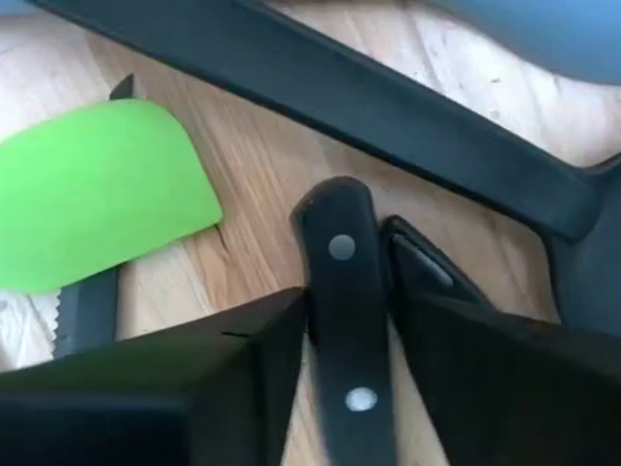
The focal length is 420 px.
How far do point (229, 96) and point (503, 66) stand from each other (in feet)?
0.22

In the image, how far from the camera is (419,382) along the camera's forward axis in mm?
91

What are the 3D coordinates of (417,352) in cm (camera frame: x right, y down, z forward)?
(2.3, 2.6, 9.1)

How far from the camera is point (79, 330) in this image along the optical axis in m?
0.11

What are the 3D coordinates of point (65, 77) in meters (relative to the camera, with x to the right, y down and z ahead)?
(-0.060, -0.038, 0.102)

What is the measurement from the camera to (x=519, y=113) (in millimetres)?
101

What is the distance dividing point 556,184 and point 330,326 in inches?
2.21

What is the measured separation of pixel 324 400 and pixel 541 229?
0.06m

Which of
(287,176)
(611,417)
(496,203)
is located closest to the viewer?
(611,417)

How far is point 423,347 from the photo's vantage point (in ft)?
0.29

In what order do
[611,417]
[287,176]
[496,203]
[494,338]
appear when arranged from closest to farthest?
[611,417] → [494,338] → [496,203] → [287,176]

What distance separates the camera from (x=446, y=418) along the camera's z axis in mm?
81

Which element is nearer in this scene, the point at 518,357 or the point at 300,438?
the point at 518,357

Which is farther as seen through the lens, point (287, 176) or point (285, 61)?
point (287, 176)

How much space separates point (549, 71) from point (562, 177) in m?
0.03

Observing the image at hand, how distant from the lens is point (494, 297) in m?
0.11

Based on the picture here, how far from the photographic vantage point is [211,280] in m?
0.11

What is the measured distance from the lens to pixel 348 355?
0.10 meters

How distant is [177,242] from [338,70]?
0.191ft

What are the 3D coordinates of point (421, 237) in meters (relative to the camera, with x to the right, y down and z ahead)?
(0.026, 0.001, 0.098)

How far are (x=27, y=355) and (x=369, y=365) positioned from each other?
0.295 ft

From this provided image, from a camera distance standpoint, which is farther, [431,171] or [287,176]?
[287,176]

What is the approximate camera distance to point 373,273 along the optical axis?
0.09m
